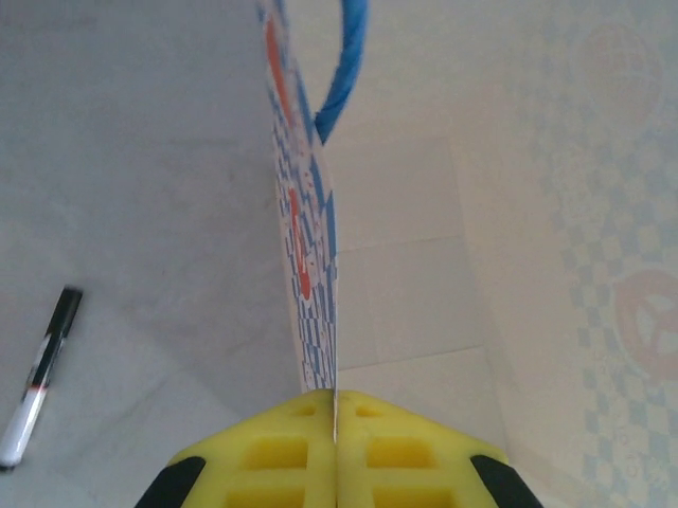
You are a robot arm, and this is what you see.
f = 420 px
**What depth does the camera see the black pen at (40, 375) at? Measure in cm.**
32.3 centimetres

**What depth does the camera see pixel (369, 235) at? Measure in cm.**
35.6 centimetres

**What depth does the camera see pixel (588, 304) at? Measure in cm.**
34.8 centimetres

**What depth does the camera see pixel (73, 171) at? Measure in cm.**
36.1 centimetres

